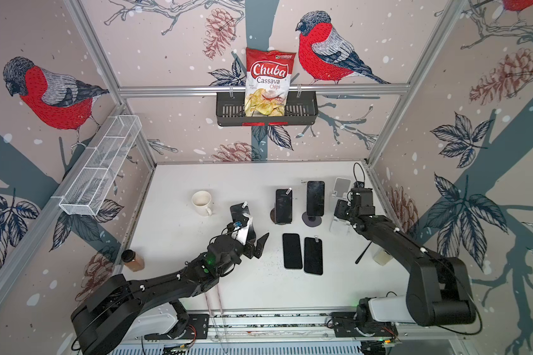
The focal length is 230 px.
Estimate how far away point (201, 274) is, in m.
0.61
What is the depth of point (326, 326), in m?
0.76
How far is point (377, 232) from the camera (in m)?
0.61
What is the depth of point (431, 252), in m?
0.48
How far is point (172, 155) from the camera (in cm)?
123.3
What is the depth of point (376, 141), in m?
1.18
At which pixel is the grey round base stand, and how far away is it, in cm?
(312, 221), 100.4 cm
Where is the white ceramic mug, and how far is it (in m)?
(201, 199), 1.002 m
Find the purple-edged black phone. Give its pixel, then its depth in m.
(283, 202), 0.957 m
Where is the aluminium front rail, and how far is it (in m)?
(315, 327), 0.756 m
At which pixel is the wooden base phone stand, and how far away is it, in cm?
(272, 213), 102.1 cm
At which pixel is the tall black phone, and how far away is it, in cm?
(315, 202), 94.3 cm
